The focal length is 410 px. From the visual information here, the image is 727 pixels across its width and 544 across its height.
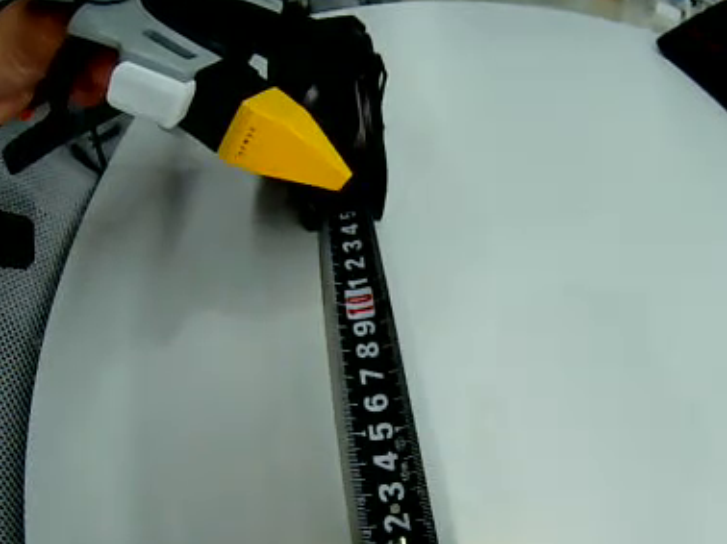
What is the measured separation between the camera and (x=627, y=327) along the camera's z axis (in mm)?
148

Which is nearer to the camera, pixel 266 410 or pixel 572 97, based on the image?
pixel 266 410

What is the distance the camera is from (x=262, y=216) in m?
0.21

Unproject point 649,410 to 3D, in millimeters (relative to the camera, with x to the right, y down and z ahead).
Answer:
(114, 50, 126)

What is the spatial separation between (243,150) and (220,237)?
70mm

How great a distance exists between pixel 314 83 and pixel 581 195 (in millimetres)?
143

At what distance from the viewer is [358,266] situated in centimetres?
15.8

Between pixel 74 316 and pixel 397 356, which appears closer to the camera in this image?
pixel 397 356

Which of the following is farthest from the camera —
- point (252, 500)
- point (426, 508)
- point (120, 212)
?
point (120, 212)

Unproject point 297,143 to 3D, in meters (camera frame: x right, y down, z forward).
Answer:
(-0.025, -0.049, 0.148)

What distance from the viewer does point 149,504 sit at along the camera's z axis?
130mm

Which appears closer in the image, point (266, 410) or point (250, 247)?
point (266, 410)

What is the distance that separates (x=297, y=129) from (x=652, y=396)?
0.17 metres

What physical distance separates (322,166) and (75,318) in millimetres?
167

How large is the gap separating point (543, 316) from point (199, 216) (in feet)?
0.61

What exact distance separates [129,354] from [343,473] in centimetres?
12.1

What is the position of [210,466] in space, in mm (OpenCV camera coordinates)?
(-62, 72, 138)

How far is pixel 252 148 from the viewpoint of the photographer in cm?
14.8

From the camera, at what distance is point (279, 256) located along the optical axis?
0.19 metres

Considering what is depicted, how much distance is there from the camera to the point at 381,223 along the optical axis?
0.20 m

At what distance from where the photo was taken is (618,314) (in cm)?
15.2

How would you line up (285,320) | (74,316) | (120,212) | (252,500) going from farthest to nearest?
(120,212)
(74,316)
(285,320)
(252,500)

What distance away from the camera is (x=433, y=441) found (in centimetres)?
13.3
